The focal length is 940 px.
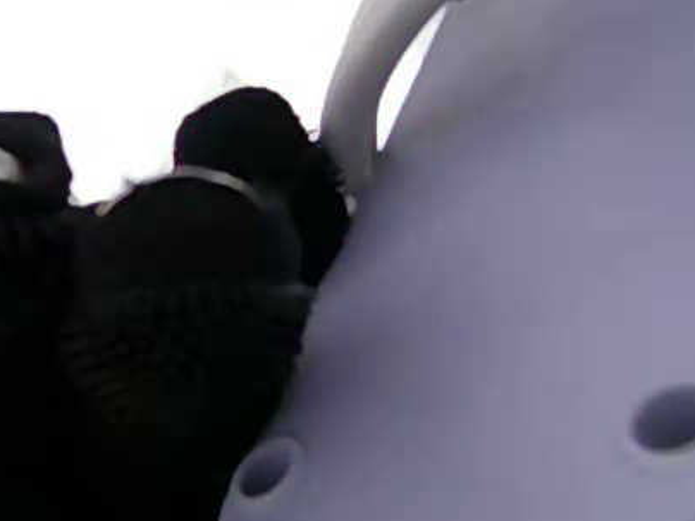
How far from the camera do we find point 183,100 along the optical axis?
2.145 ft

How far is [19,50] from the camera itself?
0.584 m

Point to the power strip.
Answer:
[541, 382]

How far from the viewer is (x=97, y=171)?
607mm

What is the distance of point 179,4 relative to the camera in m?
0.664
